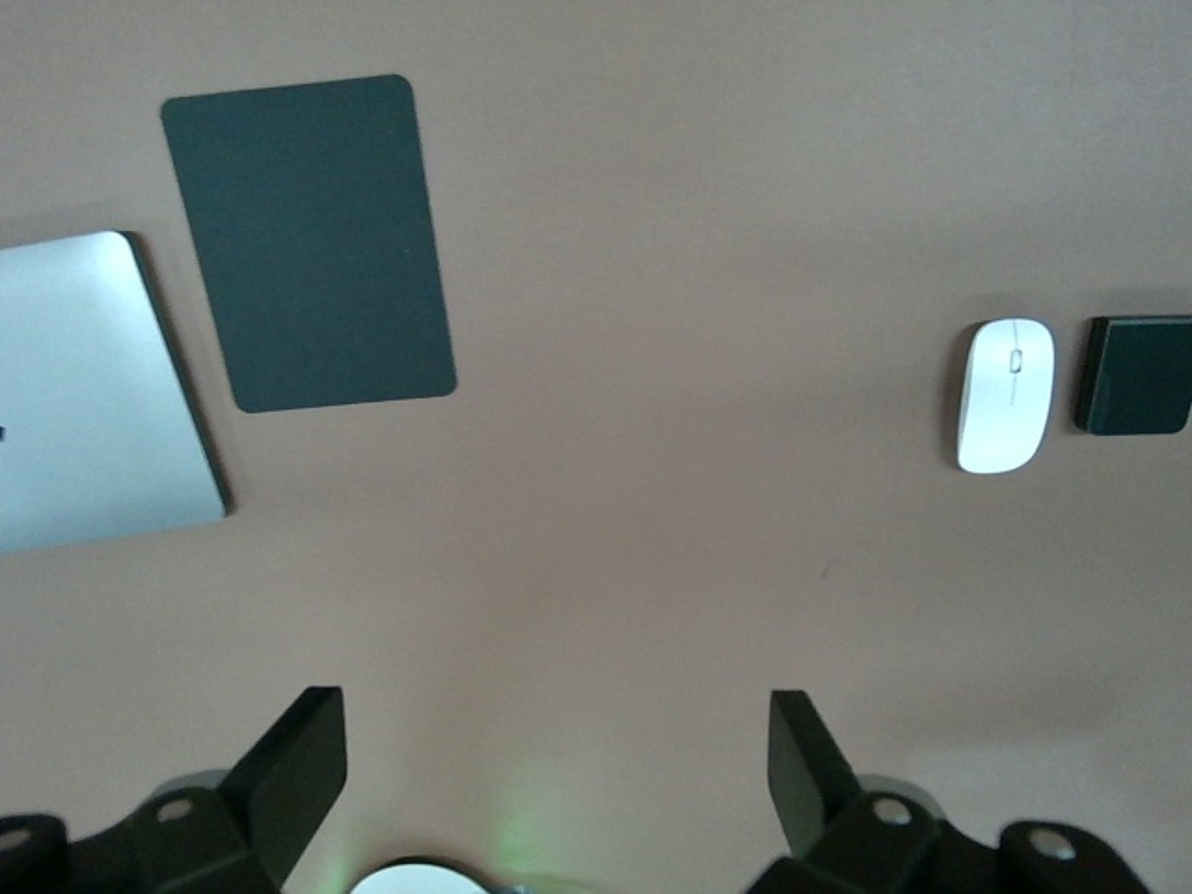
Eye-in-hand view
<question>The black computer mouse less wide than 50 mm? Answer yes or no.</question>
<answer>I don't see the black computer mouse anywhere in the frame.</answer>
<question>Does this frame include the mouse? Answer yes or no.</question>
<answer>yes</answer>
